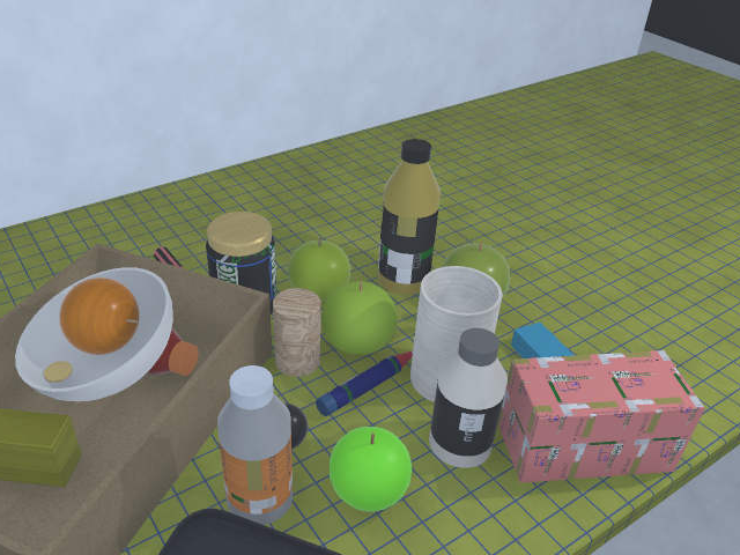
the bottle at column 256, row 448/the mug at column 446, row 324 closer to camera	The bottle
the spot at column 116, row 387/the jar at column 243, row 251 closer to camera	The spot at column 116, row 387
measured distance the marker at column 361, row 383 to the bottle at column 256, row 448	17.6 centimeters
